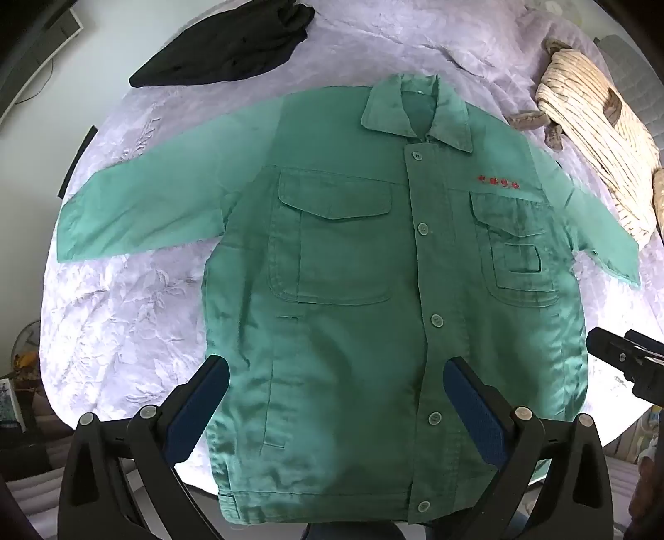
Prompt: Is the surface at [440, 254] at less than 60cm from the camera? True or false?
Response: True

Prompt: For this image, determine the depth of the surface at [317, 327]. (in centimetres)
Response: 24.4cm

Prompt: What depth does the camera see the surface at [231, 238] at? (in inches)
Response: 10.4in

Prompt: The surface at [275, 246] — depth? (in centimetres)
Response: 26.2cm

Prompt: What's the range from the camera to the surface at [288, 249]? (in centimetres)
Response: 26.1cm

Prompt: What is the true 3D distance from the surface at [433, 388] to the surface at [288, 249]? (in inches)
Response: 8.2in

